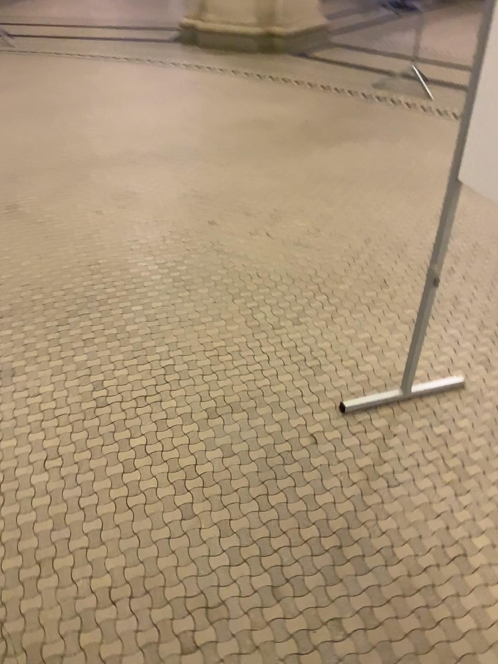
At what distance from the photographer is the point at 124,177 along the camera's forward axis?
319 centimetres

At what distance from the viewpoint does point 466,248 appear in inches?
102

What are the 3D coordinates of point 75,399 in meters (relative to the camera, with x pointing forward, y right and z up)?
(1.82, -0.55, -0.21)

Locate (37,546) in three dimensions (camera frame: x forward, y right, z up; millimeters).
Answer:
(1427, -522, -530)

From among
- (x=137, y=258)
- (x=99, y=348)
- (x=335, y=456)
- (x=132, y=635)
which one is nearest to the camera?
(x=132, y=635)

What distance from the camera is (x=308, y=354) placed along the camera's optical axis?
1996mm

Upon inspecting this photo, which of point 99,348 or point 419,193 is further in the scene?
point 419,193

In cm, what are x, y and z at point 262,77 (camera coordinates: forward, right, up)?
(485, 12, 216)

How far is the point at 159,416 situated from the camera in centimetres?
177

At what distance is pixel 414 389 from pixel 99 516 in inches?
39.7

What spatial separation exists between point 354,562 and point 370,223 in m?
1.77

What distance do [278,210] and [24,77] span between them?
329 cm

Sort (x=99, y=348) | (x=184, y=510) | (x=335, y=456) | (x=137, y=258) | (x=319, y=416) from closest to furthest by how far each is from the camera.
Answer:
(x=184, y=510), (x=335, y=456), (x=319, y=416), (x=99, y=348), (x=137, y=258)

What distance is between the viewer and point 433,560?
1.39 metres

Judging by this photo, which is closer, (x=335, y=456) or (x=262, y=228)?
(x=335, y=456)

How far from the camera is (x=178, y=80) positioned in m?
4.78

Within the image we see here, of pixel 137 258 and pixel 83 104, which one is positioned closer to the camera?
pixel 137 258

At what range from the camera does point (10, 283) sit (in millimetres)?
2357

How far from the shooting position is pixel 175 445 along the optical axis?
1675 mm

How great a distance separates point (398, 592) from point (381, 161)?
8.67 ft

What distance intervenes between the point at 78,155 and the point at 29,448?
2.30 m

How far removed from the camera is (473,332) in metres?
2.09

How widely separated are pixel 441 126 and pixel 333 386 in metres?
2.81
